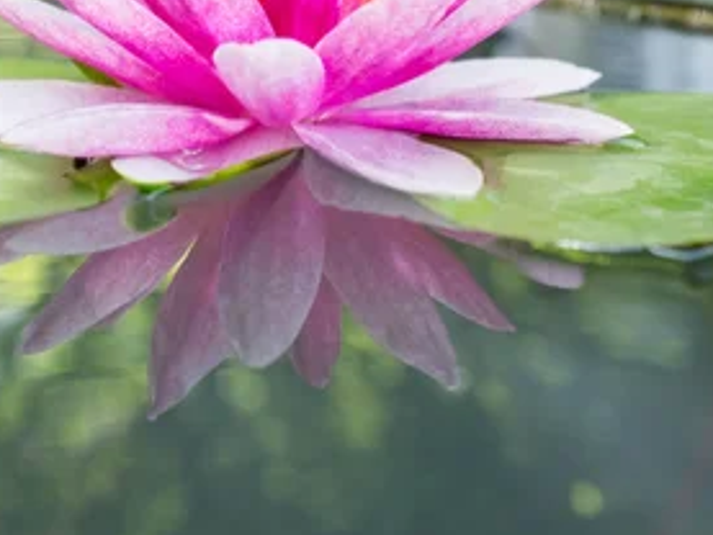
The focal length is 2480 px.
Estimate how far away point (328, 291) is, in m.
0.396
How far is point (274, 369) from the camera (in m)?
0.369
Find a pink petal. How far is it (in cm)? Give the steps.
Position in the image: (495, 122)
Edges: (335, 114), (629, 127)
Apparent size = sqrt((629 - 335)**2 + (127 - 114)**2) = 294 px
Actual size ~ 5.5 cm
Depth = focal length * actual size / apparent size = 2480 * 5.5 / 294 = 46.4 cm
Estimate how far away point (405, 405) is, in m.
0.360
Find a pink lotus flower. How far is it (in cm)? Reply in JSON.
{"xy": [276, 55], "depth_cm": 43.1}
